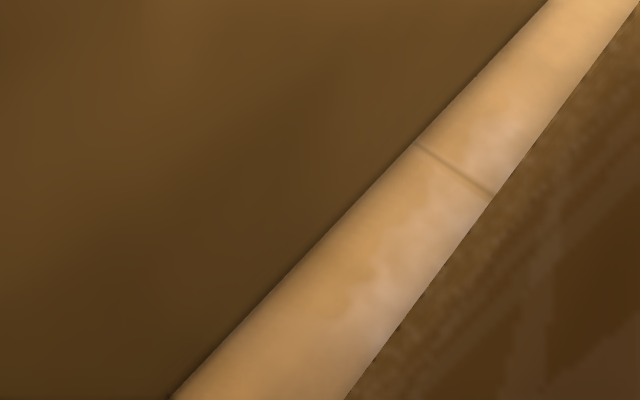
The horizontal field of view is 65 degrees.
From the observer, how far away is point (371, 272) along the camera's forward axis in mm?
535

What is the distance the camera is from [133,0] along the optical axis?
5.61 inches

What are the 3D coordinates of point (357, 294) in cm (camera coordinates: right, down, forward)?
(3.9, 9.8, 51.9)

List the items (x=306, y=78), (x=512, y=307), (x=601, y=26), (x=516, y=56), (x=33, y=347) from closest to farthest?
1. (x=512, y=307)
2. (x=33, y=347)
3. (x=306, y=78)
4. (x=516, y=56)
5. (x=601, y=26)

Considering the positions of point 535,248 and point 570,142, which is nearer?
point 535,248

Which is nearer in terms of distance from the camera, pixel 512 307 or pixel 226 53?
pixel 512 307

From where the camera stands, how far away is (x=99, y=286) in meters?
0.226

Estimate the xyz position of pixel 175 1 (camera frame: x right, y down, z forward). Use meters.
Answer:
(-0.045, -0.062, 0.156)

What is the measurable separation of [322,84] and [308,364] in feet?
0.951

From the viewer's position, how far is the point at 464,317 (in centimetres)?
9.7

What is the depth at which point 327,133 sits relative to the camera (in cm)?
35.0

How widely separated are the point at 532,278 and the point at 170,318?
0.968 ft

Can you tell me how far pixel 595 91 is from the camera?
219 millimetres

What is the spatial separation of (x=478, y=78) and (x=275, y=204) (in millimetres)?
482

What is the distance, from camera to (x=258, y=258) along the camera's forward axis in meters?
0.401

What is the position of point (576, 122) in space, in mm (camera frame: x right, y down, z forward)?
(98, -30, 192)

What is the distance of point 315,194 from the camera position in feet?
1.381

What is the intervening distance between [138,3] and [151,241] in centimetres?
12.5

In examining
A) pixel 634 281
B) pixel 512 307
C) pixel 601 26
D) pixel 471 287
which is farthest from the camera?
pixel 601 26

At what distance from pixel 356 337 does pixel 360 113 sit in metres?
0.231

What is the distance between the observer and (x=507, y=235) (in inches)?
5.20

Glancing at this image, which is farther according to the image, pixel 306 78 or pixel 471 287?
pixel 306 78

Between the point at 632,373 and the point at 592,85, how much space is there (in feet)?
0.994
